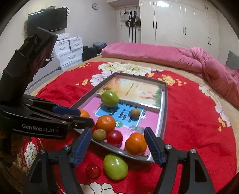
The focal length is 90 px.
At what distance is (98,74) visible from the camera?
434 mm

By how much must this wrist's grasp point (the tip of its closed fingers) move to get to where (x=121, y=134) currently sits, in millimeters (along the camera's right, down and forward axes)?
(4, 20, 35)

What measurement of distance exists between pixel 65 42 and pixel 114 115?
4.855ft

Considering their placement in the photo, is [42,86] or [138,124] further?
[42,86]

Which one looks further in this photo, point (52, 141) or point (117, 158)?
point (52, 141)

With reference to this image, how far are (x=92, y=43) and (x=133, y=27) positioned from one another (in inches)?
65.31

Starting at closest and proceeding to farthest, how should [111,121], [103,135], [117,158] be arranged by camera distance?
[117,158] < [103,135] < [111,121]

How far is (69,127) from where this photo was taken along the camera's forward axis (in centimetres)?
9.6

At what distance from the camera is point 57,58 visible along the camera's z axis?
3.088ft

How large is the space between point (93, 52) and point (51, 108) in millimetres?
1701

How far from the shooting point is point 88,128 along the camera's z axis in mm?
105

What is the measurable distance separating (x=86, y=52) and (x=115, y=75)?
4.610ft

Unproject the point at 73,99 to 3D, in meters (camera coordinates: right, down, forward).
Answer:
(-0.166, -0.019, 0.311)

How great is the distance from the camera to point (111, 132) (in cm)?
16.5

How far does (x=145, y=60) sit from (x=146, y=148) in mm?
658

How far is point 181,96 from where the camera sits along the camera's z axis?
0.905ft

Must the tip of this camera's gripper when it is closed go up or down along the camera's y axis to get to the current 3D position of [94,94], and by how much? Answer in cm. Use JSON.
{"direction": "up", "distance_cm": 6.8}

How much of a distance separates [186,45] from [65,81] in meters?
2.733

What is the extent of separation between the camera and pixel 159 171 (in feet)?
0.396

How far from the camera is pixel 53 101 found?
29.9cm

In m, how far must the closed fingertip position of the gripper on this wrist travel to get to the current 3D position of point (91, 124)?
0.048

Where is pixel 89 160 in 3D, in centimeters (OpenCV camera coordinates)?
(-5.7, 11.0, 14.9)

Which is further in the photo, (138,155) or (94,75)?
(94,75)

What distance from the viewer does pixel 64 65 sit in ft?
3.709

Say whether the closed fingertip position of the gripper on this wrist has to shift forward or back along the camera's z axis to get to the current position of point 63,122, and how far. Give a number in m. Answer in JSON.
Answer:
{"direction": "back", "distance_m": 0.048}

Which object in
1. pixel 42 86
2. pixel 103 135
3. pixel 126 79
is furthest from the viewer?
pixel 42 86

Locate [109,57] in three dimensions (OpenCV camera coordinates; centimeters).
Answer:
(-7.9, -42.9, 75.7)
